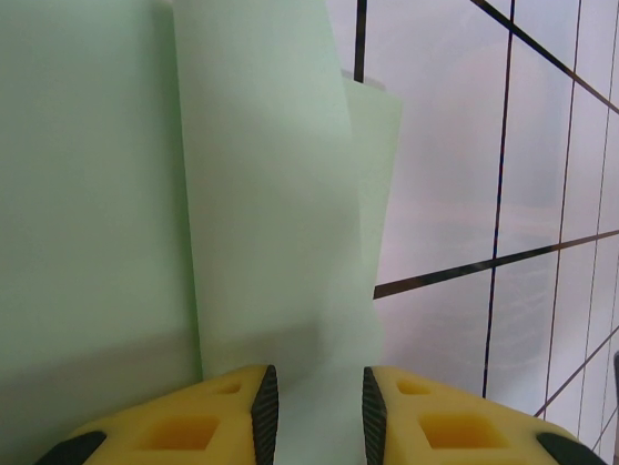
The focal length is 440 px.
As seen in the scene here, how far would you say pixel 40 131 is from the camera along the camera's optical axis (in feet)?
0.210

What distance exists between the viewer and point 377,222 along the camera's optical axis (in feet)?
0.414

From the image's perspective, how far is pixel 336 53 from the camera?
107mm

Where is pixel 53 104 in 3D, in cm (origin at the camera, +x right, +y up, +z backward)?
(-3.8, 1.9, -6.5)

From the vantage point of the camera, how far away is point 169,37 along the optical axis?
0.250 ft

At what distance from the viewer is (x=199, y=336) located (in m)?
0.088

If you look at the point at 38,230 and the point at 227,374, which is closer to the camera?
the point at 38,230

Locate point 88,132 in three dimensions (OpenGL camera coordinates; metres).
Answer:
(-0.035, 0.016, -0.069)

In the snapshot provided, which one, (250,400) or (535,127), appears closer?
(250,400)

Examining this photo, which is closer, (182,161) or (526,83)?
(182,161)

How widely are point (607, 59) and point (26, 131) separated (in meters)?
0.368

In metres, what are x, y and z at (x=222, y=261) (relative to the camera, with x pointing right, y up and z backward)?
(-0.017, -0.006, -0.087)

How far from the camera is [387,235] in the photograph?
5.12 inches

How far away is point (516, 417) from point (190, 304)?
6.0cm

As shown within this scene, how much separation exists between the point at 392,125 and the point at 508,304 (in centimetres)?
12.6

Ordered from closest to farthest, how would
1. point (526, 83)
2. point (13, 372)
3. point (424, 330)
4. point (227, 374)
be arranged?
point (13, 372) → point (227, 374) → point (424, 330) → point (526, 83)

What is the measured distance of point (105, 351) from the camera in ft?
0.243

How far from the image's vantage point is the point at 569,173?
264 mm

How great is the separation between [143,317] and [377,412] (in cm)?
4.4

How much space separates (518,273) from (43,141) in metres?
0.209

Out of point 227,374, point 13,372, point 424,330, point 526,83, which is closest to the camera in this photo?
point 13,372

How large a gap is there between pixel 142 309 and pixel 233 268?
0.063 feet

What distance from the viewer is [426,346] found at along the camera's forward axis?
15.4 centimetres
